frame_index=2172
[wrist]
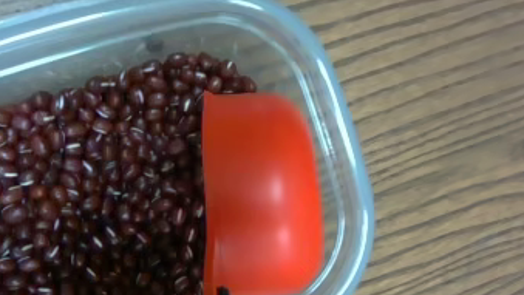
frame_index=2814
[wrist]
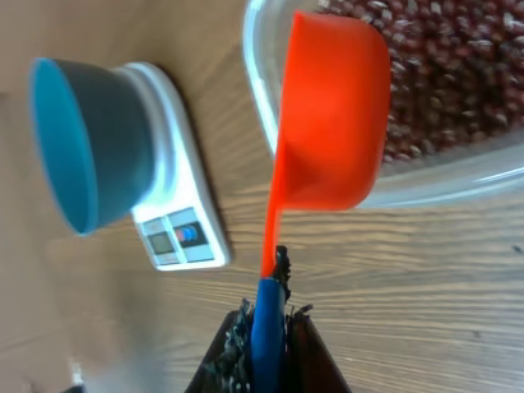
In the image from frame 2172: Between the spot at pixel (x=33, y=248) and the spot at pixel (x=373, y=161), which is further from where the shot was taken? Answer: The spot at pixel (x=373, y=161).
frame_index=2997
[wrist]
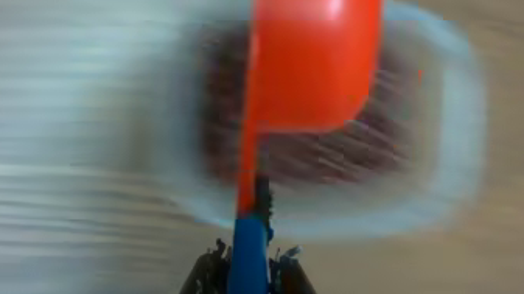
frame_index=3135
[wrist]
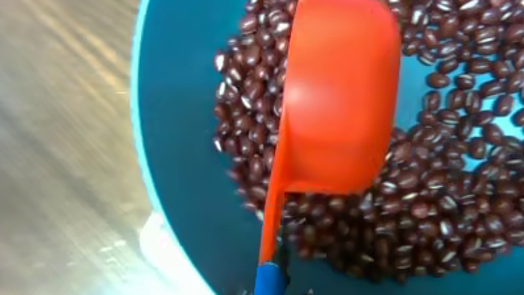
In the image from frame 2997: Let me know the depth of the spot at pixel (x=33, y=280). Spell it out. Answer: Eleven inches.
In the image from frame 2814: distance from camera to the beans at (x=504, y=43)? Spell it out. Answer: Six inches.
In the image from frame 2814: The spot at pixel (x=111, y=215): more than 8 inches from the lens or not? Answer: Yes.
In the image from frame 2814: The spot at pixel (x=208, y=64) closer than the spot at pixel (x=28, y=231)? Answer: Yes.
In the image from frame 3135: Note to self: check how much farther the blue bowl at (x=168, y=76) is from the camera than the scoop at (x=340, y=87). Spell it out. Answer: One inch.
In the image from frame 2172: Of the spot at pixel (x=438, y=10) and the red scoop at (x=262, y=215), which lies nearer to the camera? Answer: The red scoop at (x=262, y=215).
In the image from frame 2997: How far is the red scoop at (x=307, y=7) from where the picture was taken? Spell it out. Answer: Four inches.
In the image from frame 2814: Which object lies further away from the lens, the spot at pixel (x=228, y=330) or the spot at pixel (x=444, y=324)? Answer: The spot at pixel (x=444, y=324).
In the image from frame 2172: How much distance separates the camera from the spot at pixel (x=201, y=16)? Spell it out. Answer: Six inches.
